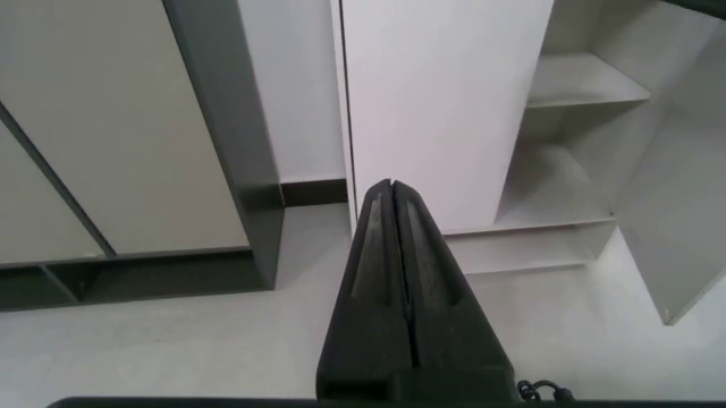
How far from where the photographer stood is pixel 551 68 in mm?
487

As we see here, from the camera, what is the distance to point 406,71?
335 mm

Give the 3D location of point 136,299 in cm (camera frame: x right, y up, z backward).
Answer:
(-32.5, -13.0, -53.4)

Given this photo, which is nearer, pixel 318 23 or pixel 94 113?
pixel 94 113

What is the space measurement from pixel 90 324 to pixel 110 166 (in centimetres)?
27.2

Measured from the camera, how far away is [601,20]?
1.627 ft

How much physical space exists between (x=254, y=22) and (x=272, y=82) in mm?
81

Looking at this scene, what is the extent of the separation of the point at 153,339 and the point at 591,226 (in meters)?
0.634

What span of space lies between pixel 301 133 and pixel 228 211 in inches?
8.16

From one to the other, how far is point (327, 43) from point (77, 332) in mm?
524

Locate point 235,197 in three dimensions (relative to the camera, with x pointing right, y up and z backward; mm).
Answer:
(-142, 14, -420)

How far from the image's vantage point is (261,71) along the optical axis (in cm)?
52.3

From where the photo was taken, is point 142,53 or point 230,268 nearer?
point 142,53

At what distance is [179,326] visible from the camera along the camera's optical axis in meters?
0.508

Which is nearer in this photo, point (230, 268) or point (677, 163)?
point (677, 163)

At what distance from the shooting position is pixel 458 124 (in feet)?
1.234

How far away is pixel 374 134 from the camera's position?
14.82 inches

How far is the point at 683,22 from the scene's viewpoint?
1.222ft

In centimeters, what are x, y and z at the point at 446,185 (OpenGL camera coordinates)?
(9.8, 2.8, -43.1)

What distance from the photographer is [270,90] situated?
1.775ft

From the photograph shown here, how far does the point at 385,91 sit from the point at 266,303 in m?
0.342
